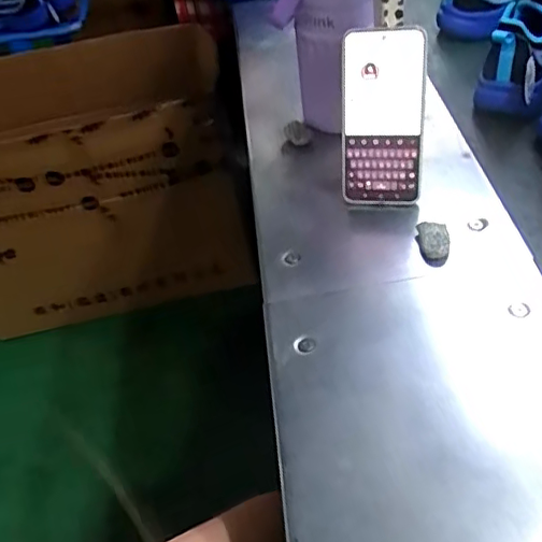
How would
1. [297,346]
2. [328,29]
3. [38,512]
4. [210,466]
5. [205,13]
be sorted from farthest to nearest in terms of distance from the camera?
1. [210,466]
2. [205,13]
3. [38,512]
4. [328,29]
5. [297,346]

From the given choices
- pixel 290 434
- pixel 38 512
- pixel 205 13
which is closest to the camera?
pixel 290 434

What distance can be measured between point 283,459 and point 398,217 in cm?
27.7

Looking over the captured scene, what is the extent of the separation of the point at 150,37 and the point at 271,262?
3.544 feet

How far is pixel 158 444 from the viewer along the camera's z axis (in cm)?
160.3

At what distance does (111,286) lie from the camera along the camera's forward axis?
149.1cm

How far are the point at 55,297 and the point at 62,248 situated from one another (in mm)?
160

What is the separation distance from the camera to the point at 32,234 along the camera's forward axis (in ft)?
4.481

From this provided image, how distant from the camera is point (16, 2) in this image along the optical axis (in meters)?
1.421

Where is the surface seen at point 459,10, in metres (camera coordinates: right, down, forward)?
(0.263, -0.363, 0.861)

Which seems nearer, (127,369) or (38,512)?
(38,512)

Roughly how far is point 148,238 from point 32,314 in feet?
1.253

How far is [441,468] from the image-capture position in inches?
16.22

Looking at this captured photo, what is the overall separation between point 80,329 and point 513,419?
1.329 meters

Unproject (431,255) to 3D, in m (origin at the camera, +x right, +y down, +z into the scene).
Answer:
(0.143, -0.014, 0.550)

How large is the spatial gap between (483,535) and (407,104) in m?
0.373

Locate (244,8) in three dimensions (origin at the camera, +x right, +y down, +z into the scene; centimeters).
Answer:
(-4.6, -45.6, 107.7)

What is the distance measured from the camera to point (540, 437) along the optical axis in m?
0.423

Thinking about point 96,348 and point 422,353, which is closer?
point 422,353

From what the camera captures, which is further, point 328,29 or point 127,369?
point 127,369

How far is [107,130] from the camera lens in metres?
1.154

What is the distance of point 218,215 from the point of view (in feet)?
4.693

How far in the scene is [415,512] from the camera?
1.292 feet
